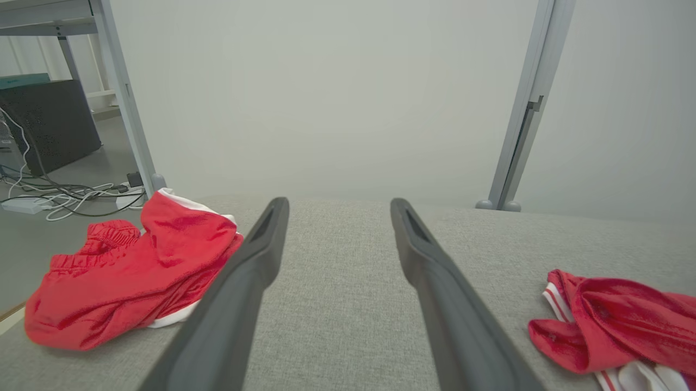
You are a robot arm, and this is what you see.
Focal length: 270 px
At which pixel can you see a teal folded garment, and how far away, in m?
I can't spot any teal folded garment.

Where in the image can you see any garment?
(614, 325)

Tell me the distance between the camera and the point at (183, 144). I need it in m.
The point at (183, 144) sits about 0.762m away.

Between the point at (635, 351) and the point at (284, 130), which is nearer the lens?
The point at (635, 351), it seems.

